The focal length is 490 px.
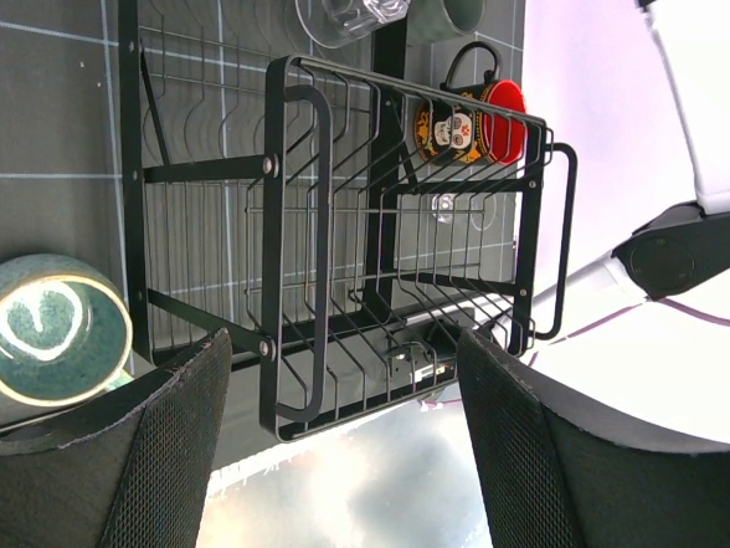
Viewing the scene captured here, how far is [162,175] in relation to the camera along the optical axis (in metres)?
0.347

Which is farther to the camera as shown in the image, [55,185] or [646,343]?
[646,343]

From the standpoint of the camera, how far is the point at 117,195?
16.39 inches

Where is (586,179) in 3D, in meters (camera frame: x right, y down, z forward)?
(0.385, -0.164, 0.853)

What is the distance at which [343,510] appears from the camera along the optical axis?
26.21 inches

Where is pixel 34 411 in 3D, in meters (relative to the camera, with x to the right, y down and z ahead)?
(-0.275, 0.114, 0.393)

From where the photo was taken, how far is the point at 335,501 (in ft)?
2.143

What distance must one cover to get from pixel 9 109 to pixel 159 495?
0.388 meters

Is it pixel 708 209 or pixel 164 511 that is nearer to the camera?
pixel 164 511

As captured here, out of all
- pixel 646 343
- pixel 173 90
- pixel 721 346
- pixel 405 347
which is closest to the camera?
pixel 173 90

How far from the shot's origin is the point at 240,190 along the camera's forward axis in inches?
19.54

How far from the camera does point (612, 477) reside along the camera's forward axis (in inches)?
2.44

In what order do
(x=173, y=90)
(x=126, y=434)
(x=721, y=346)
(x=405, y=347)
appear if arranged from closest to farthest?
(x=126, y=434) → (x=173, y=90) → (x=405, y=347) → (x=721, y=346)

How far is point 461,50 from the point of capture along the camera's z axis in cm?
67.0

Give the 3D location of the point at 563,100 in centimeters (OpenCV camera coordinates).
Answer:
(34.8, -30.5, 86.0)

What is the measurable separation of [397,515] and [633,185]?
649 millimetres

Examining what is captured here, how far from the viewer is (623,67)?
785 mm

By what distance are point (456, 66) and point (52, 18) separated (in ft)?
1.603

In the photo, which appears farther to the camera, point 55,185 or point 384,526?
point 384,526

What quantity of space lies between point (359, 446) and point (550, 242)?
20.50 inches

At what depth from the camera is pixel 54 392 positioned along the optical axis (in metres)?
0.336

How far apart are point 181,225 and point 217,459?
25.0cm

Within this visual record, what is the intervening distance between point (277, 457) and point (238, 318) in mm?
181
